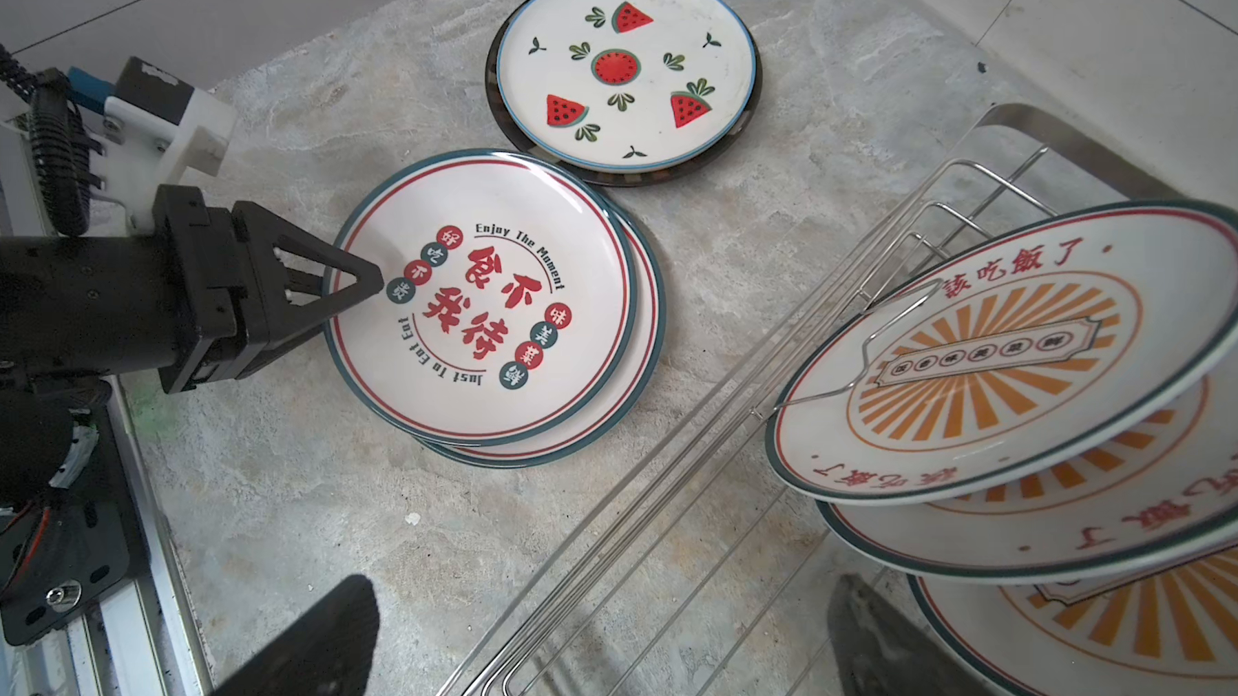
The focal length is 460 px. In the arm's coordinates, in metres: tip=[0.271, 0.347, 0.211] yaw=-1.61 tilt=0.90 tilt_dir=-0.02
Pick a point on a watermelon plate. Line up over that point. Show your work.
Watermelon plate: pixel (622, 69)
Where the gripper would land: (593, 582)
Gap right in the picture ≈ 0.029 m
Gap up in the picture ≈ 0.359 m
Picture right, in the arm's axes = (cos(yaw), sin(yaw)) = (cos(-1.61), sin(-1.61)) = (-0.039, -0.999)
Picture up, in the arm's axes = (-sin(yaw), cos(yaw)) = (0.999, -0.039)
Move = gap right × picture right + gap up × picture up = 0.029 × (-0.039, -0.999) + 0.359 × (0.999, -0.039) = (0.358, -0.043) m
Target = tip + move = (0.271, 0.347) + (0.358, -0.043) = (0.629, 0.304) m
Distance to move = √(0.358² + (-0.043)²) = 0.361 m
Lined up already (within 0.02 m)? 0.361 ≥ 0.02, so no
